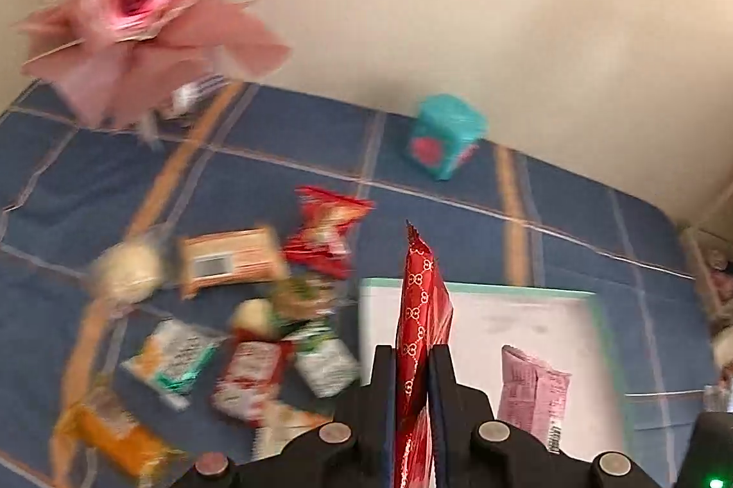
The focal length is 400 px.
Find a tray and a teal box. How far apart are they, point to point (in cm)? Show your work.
Tray: at (563, 339), depth ≈ 40.9 cm
Teal box: at (445, 133), depth ≈ 45.1 cm
Offset across the image ≈ 27.0 cm
Depth offset = 45.1 − 40.9 = 4.2 cm
Distance = √(offset across the image² + depth offset²) = √(27.0² + 4.2²) = 27.3 cm
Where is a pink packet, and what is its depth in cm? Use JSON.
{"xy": [534, 393], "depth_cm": 23.8}
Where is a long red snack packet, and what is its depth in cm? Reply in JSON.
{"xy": [418, 329], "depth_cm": 11.0}
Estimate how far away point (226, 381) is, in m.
0.274
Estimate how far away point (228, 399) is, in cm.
26.4
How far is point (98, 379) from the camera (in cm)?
25.1
